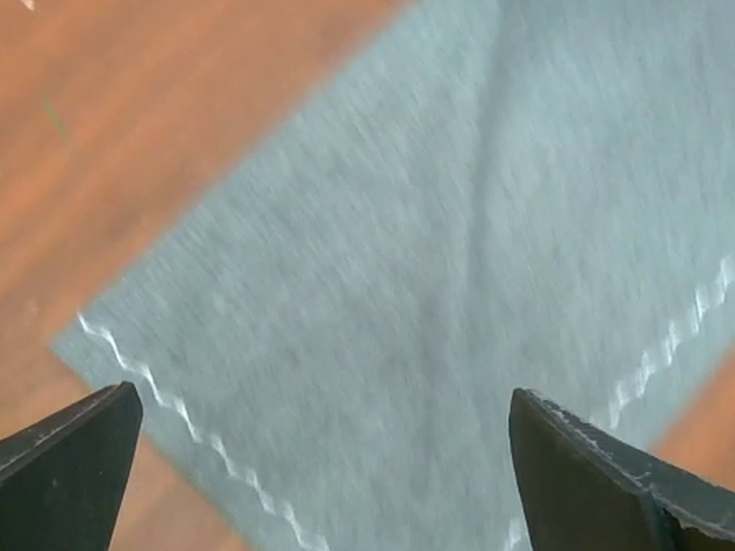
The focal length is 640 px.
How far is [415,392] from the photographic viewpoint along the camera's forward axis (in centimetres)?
30.9

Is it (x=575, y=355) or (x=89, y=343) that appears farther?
(x=575, y=355)

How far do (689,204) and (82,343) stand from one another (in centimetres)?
31.5

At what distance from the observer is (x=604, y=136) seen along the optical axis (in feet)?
1.116

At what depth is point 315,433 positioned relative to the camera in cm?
30.3

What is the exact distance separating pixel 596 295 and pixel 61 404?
26.6 cm

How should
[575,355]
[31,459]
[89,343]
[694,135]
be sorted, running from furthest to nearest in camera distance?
[694,135], [575,355], [89,343], [31,459]

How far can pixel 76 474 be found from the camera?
0.112 metres

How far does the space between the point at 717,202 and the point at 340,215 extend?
0.660ft

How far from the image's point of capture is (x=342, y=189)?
0.320m

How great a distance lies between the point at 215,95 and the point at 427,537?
0.240 meters

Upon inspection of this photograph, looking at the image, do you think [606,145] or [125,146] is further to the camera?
[606,145]

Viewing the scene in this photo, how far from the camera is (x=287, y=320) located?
1.013 ft

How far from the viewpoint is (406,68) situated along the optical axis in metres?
0.334

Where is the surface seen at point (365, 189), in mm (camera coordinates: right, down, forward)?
(-1, -43, 322)

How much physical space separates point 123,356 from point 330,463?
110mm

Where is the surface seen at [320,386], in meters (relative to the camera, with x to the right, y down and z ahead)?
(-0.023, 0.053, 0.306)

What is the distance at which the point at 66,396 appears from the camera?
0.294m

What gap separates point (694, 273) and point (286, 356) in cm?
21.5

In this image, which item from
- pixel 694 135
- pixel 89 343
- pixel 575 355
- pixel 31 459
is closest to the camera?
pixel 31 459

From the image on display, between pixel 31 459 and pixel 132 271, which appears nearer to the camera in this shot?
pixel 31 459

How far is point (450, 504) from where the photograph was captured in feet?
0.997

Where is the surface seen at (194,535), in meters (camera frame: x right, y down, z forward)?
(-0.081, 0.121, 0.291)
